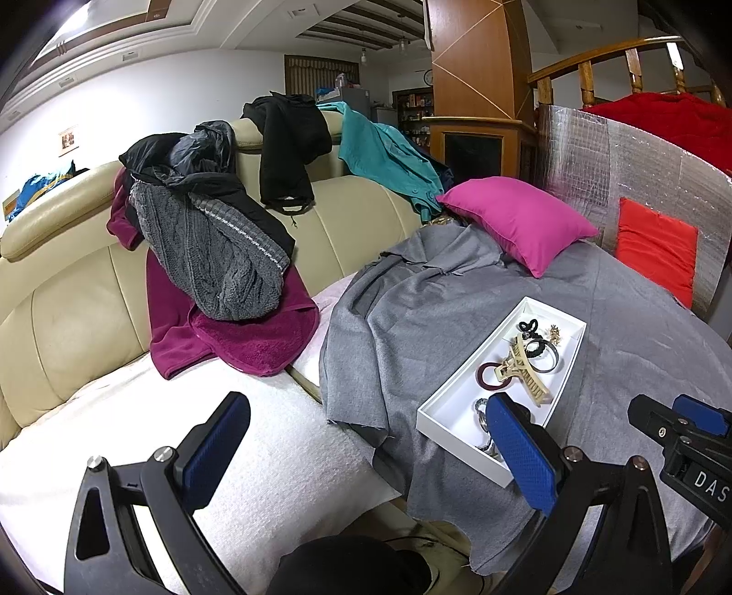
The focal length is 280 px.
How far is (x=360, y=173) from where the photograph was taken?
75.1 cm

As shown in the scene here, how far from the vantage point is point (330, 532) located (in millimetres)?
285

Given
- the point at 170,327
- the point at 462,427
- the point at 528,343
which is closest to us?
the point at 462,427

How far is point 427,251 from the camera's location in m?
0.744

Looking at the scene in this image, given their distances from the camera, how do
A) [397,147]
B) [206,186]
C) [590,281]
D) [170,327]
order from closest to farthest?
[206,186]
[170,327]
[590,281]
[397,147]

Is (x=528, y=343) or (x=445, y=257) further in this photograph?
(x=445, y=257)

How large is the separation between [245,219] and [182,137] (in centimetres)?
36.3

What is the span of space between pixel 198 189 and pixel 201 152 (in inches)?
5.25

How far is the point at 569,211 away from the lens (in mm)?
631

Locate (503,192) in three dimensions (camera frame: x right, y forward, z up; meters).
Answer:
(0.378, 0.659, 0.335)

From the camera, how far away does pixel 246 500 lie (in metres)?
0.257

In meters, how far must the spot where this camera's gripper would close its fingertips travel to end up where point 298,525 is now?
0.263

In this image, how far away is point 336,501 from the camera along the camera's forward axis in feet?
0.973

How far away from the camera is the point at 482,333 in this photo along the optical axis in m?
0.462

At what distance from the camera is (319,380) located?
444mm

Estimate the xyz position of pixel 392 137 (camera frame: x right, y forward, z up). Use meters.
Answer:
(0.097, 0.875, 0.640)

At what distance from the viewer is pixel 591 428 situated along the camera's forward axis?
0.893 ft

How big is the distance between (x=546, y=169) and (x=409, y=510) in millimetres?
1307

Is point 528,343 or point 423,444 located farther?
point 528,343

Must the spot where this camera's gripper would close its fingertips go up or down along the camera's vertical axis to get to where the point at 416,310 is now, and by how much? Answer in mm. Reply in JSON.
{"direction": "up", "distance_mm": 42}

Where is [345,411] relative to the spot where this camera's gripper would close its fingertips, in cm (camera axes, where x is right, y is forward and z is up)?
(-2.9, 24.7, -10.1)

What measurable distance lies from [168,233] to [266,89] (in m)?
4.119

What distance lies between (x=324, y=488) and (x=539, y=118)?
4.658ft

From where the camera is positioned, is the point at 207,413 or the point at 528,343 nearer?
the point at 207,413

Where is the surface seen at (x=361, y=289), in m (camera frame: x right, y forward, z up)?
(-0.009, 0.560, 0.051)

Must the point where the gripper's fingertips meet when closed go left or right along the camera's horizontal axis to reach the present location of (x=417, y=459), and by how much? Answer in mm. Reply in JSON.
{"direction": "right", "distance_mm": 66}

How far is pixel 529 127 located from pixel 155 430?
4.681ft
